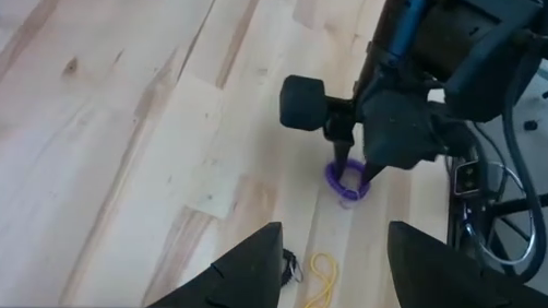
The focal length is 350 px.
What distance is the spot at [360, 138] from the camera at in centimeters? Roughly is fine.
42
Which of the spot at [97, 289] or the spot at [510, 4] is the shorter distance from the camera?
spot at [510, 4]
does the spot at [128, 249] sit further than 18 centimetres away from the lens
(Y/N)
Y
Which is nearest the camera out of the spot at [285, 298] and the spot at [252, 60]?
spot at [285, 298]
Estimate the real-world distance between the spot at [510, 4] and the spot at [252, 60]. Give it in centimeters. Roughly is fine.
26
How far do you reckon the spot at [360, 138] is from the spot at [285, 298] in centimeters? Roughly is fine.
21
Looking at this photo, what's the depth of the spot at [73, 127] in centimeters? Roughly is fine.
32
